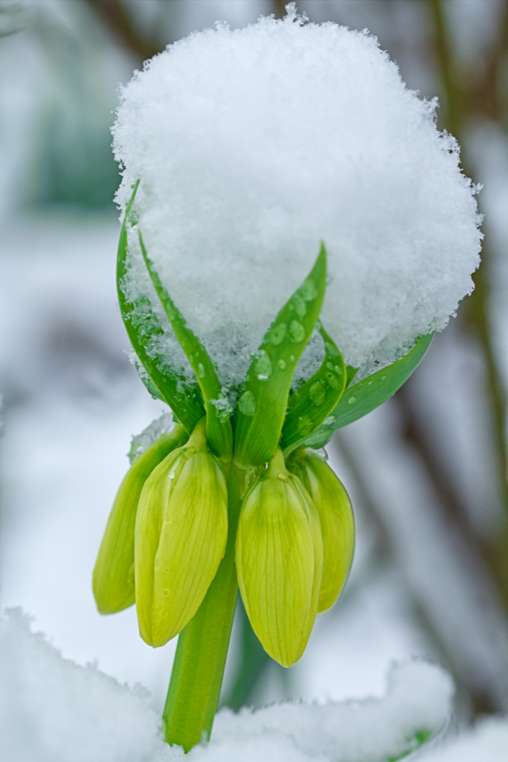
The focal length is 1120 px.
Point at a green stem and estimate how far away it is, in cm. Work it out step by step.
Pixel: (205, 642)
Endpoints: (185, 750), (245, 470)
Apparent size = sqrt((245 - 185)^2 + (750 - 470)^2) = 286 px
Physical size: about 5.1 cm
Distance from the camera = focal length * physical size / apparent size = 1120 * 5.1 / 286 = 20.0 cm
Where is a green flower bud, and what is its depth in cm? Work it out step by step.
Pixel: (178, 539)
Endpoints: (157, 646), (203, 418)
Apparent size = sqrt((203 - 157)^2 + (646 - 418)^2) = 233 px
Physical size: about 4.0 cm
Distance from the camera = focal length * physical size / apparent size = 1120 * 4.0 / 233 = 19.2 cm
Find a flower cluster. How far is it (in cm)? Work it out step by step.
Pixel: (197, 532)
Endpoints: (103, 539), (352, 548)
Apparent size = sqrt((352 - 103)^2 + (548 - 539)^2) = 249 px
Physical size: about 4.3 cm
Distance from the camera = focal length * physical size / apparent size = 1120 * 4.3 / 249 = 19.3 cm
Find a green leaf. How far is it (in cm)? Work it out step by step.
Pixel: (146, 341)
Endpoints: (135, 185), (190, 432)
Apparent size = sqrt((190 - 135)^2 + (432 - 185)^2) = 253 px
Physical size: about 4.3 cm
Distance from the camera = focal length * physical size / apparent size = 1120 * 4.3 / 253 = 19.0 cm
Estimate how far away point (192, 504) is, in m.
0.191
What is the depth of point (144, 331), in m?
0.189
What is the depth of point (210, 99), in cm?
18.0
